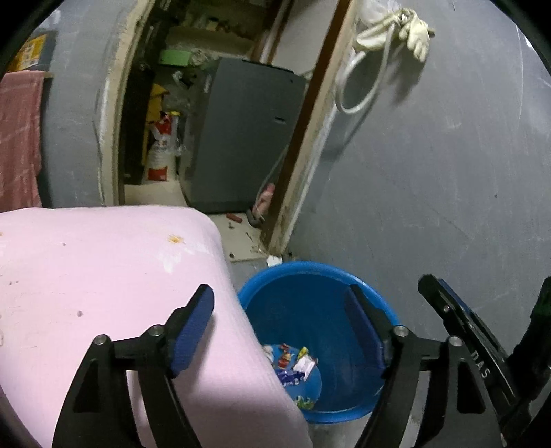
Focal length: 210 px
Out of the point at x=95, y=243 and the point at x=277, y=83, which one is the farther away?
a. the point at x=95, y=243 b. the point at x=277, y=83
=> b
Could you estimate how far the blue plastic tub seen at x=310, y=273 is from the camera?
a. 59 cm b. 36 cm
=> b
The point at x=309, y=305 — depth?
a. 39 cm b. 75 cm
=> a
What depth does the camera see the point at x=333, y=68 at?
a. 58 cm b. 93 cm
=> a
